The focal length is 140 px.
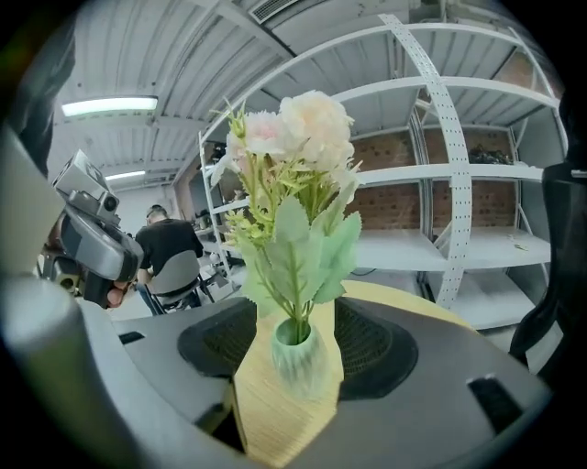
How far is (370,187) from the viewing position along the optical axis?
1120 mm

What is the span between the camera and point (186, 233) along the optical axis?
885 mm

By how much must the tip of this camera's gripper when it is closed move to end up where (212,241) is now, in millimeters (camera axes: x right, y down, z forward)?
(-1270, 97, 1871)

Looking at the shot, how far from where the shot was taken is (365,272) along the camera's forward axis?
1203 millimetres

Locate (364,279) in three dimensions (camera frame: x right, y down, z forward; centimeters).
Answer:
(61.9, 42.4, 111.1)

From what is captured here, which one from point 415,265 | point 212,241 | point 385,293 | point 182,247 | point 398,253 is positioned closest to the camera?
point 385,293

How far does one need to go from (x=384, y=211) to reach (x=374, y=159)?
461 millimetres

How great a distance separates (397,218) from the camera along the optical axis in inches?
41.44

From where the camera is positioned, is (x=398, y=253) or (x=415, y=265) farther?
(x=398, y=253)

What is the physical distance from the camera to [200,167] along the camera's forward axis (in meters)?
1.788

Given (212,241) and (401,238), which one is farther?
(212,241)

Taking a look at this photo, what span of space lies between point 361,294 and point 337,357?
167 millimetres

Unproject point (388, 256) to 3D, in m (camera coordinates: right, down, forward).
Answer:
(0.492, 0.132, 0.640)

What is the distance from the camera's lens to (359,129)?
2.919 feet

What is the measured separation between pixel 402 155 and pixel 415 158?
0.117m

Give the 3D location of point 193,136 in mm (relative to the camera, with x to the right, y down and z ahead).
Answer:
(-2229, -2134, 2316)

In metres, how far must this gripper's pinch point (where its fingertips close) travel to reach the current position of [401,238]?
1.045

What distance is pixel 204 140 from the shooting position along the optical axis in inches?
47.82

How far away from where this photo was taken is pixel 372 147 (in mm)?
1005

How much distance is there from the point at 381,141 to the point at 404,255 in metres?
0.979

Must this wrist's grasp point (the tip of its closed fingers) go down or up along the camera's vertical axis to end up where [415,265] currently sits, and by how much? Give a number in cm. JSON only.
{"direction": "down", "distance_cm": 10.8}

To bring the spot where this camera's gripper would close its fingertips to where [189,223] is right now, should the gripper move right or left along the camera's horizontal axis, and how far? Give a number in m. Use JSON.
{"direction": "left", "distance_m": 0.836}

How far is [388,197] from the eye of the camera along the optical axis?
1.055m

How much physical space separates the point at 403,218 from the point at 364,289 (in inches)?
42.84

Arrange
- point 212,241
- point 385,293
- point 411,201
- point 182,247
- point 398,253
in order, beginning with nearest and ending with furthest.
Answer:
point 385,293 → point 398,253 → point 182,247 → point 411,201 → point 212,241

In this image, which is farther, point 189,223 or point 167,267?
point 189,223

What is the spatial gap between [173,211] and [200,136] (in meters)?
4.354
